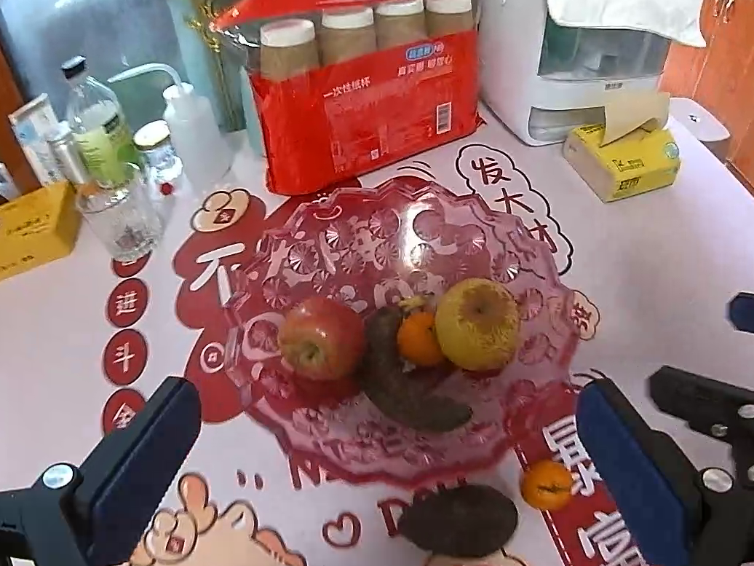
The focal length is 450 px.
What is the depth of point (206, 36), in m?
0.520
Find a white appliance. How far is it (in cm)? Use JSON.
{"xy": [581, 9], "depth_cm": 38.0}
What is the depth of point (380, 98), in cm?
46.3
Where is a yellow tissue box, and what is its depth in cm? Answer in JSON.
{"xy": [28, 232], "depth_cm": 42.9}
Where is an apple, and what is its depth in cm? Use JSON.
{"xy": [322, 334], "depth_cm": 31.3}
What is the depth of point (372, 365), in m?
0.338
